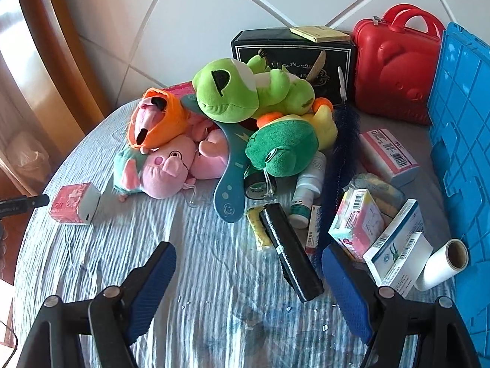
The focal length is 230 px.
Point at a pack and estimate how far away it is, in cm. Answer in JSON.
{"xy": [74, 202], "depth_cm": 38.8}
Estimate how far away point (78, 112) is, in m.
0.687
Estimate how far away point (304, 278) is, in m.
0.280
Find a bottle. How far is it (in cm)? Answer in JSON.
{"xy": [306, 186], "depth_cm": 36.0}
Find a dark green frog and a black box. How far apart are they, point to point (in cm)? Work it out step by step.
Dark green frog: at (280, 147), depth ≈ 30.5 cm
Black box: at (292, 56), depth ≈ 44.3 cm
Offset across the image ≈ 24.0 cm
Depth offset = 44.3 − 30.5 = 13.8 cm
Distance = √(offset across the image² + depth offset²) = √(24.0² + 13.8²) = 27.7 cm
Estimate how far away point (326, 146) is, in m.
0.378
